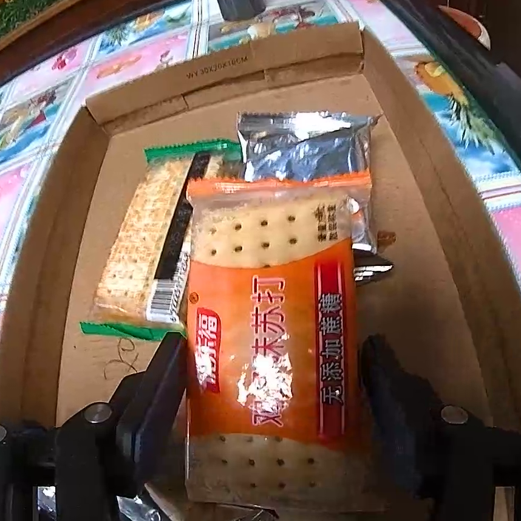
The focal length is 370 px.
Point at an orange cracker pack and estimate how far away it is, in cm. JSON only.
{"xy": [277, 422], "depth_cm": 10.1}
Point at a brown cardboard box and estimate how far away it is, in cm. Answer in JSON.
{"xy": [453, 316], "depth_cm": 13.9}
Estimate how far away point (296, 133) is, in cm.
17.3
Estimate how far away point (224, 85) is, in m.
0.240
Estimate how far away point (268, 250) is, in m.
0.122
